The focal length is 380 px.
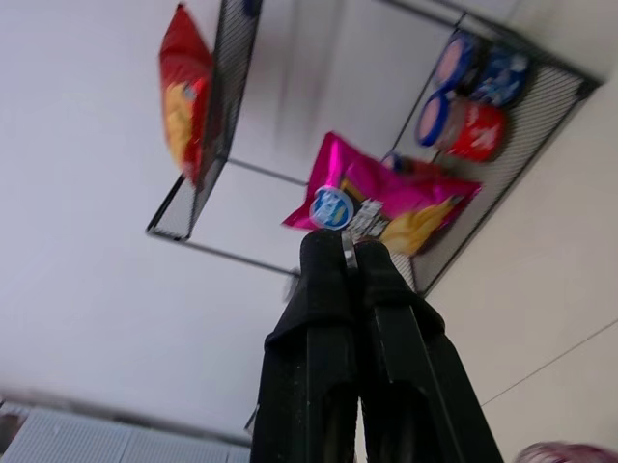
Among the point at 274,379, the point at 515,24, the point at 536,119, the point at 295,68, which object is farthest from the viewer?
the point at 295,68

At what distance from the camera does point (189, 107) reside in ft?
1.24

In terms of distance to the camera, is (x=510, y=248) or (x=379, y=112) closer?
(x=510, y=248)

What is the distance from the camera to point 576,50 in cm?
32.4

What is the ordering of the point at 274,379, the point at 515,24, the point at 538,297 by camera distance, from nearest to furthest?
the point at 274,379
the point at 538,297
the point at 515,24

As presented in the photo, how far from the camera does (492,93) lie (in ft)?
1.23

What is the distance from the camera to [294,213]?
45.0 centimetres

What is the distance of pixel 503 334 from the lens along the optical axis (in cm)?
31.7

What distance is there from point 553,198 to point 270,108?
38.9cm

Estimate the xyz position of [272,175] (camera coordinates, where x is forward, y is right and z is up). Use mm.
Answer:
(632, -53, 97)

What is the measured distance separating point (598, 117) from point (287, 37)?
0.36m

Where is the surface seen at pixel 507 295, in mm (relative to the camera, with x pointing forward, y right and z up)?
(325, 174, -53)

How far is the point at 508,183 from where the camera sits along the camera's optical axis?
1.177 ft

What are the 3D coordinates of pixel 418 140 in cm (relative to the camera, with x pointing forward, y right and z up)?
(41.1, 12.3, 10.1)

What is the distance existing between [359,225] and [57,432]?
1542 millimetres

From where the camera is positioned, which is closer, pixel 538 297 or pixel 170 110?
pixel 538 297

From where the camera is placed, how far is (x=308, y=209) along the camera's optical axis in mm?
438

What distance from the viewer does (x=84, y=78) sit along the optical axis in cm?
55.3

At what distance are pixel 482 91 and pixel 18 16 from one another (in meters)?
0.59

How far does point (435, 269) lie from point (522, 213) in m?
0.14

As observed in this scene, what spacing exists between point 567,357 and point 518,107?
0.830 feet

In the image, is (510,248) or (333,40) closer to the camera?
(510,248)

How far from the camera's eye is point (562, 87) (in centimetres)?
32.9
